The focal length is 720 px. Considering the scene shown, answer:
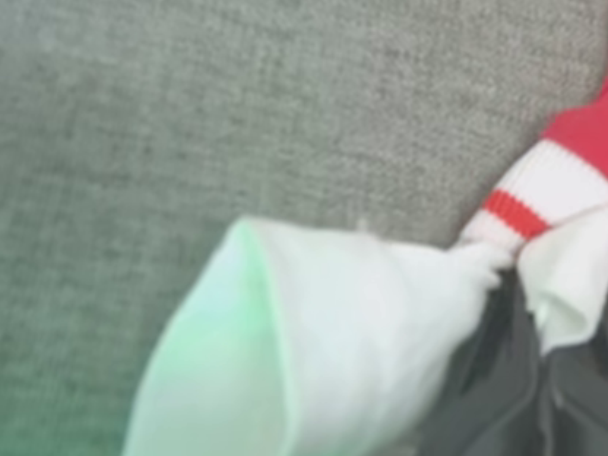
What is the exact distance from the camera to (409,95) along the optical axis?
0.10 metres

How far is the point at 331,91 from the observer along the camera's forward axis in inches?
4.14

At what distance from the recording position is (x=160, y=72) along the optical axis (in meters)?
0.11

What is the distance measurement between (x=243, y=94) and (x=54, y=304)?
0.03 m

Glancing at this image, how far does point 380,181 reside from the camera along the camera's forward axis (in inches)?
4.00

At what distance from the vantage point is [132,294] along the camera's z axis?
99mm

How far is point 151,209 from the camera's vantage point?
10.2 centimetres

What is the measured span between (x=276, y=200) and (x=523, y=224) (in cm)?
3.3

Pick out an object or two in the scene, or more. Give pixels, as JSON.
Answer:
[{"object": "white sleeve", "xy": [263, 417]}]

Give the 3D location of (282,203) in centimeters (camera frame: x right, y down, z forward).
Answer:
(-0.3, -0.3, 10.1)

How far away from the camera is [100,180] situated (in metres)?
0.10

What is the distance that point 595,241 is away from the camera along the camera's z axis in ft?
0.30

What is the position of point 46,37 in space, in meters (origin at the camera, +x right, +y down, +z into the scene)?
(-0.033, -0.025, 0.107)

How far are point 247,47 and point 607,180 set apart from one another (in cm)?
5.5

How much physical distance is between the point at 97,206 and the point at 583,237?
2.42 inches
